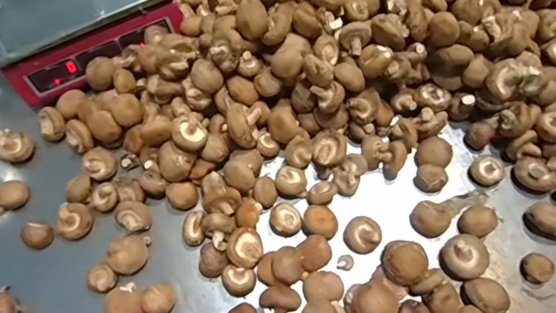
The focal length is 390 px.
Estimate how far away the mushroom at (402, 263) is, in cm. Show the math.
Edge pixels: (380, 263), (428, 263)
Physical span ≈ 6.2 cm
Span in pixels = 428 − 380 = 48 px
Depth = focal length × physical span / span in pixels = 390 × 6.2 / 48 = 50.4 cm
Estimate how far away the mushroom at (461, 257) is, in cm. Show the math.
Edge pixels: (438, 257), (489, 257)
Physical span ≈ 6.8 cm
Span in pixels = 489 − 438 = 51 px
Depth = focal length × physical span / span in pixels = 390 × 6.8 / 51 = 52.0 cm
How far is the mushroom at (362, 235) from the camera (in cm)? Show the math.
Edge pixels: (343, 235), (382, 235)
Physical span ≈ 5.4 cm
Span in pixels = 382 − 343 = 39 px
Depth = focal length × physical span / span in pixels = 390 × 5.4 / 39 = 54.0 cm
